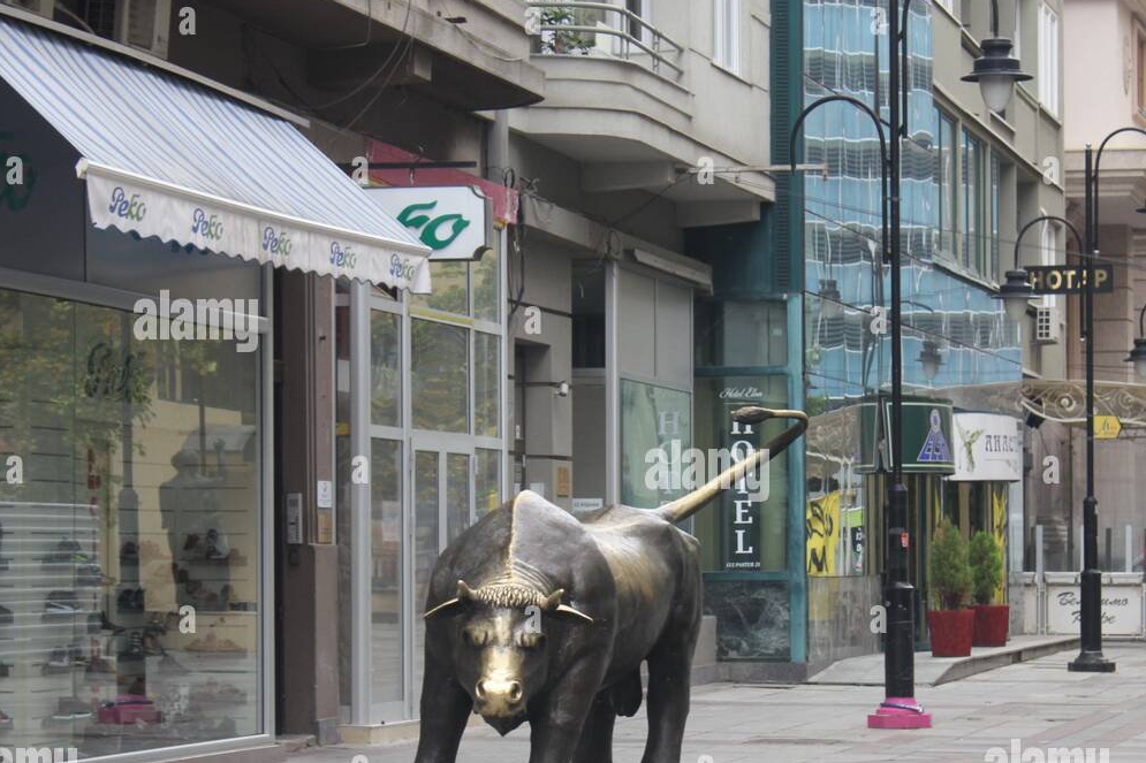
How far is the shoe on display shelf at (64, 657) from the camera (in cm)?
1404.7
